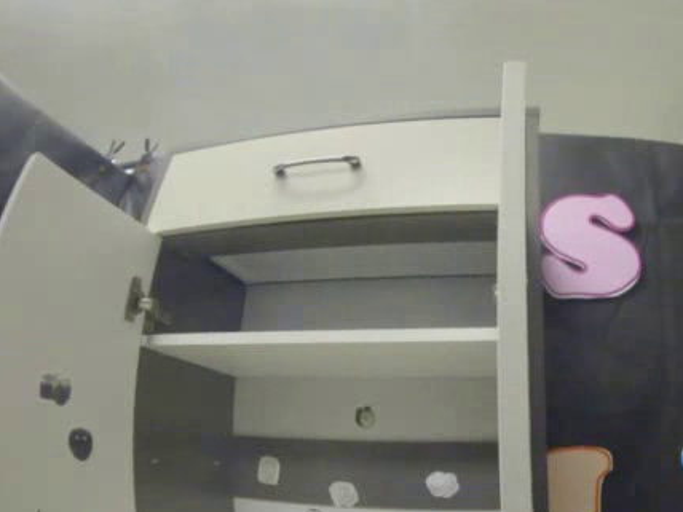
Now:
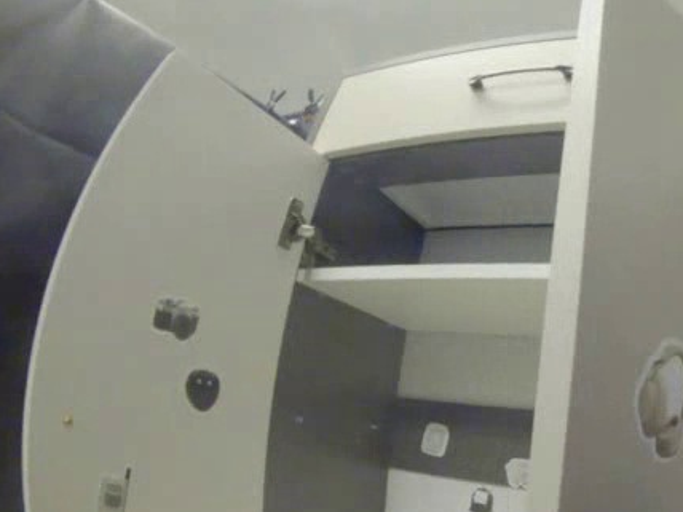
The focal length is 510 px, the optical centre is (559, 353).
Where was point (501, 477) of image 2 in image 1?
[327, 499]
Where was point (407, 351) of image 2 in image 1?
[237, 396]
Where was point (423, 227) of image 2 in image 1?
[245, 283]
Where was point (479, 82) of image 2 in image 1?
[282, 169]
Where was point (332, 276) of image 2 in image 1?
[174, 341]
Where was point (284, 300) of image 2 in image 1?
[134, 363]
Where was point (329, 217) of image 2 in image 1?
[163, 287]
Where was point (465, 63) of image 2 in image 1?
[268, 148]
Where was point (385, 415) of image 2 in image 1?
[224, 452]
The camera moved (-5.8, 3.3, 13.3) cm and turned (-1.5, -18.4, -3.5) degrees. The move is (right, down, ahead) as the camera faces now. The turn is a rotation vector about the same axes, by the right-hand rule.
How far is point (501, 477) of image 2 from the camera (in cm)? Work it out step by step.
In image 1: (327, 499)
Lens distortion: too large to triangulate
Depth ≈ 68.3 cm
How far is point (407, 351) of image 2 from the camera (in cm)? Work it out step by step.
In image 1: (237, 396)
Lens distortion: too large to triangulate
Depth ≈ 72.4 cm
